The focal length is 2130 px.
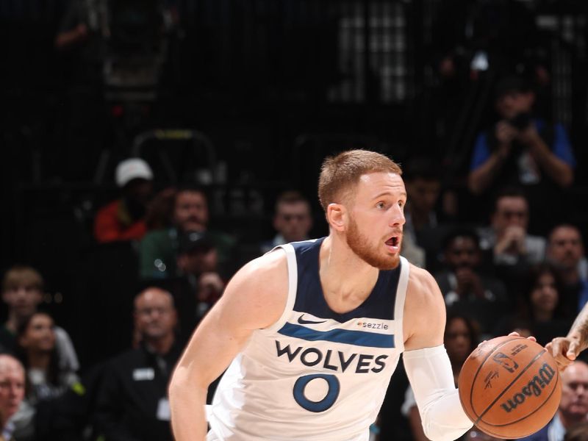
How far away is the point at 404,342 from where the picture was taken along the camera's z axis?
8.55 m

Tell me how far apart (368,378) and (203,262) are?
25.4 ft

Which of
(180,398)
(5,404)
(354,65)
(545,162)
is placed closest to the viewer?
(180,398)

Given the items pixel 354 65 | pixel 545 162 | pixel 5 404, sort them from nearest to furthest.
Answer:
pixel 5 404 → pixel 545 162 → pixel 354 65

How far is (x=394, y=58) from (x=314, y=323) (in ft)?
50.6

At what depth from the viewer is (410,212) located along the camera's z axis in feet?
58.0

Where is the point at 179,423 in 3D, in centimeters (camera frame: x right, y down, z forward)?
(-43, 77, 803)

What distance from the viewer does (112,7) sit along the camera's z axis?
19.0 meters

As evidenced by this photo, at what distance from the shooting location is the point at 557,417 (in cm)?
1384

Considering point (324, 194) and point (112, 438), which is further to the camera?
point (112, 438)

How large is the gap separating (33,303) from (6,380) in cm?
222

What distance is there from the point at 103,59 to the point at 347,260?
442 inches

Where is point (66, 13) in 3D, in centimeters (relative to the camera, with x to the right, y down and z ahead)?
(-225, -205, 2111)

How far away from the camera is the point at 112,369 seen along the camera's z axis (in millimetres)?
15281

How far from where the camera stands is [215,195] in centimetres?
1925

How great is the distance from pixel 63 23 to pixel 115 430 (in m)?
5.96

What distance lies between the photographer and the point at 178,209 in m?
16.9

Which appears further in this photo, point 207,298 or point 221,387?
point 207,298

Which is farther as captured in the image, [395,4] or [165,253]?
[395,4]

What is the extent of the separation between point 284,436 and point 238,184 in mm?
10186

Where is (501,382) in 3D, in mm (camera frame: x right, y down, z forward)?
(789, 616, 8102)

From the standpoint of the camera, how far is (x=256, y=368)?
8523mm

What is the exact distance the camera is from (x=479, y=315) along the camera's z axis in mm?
15687
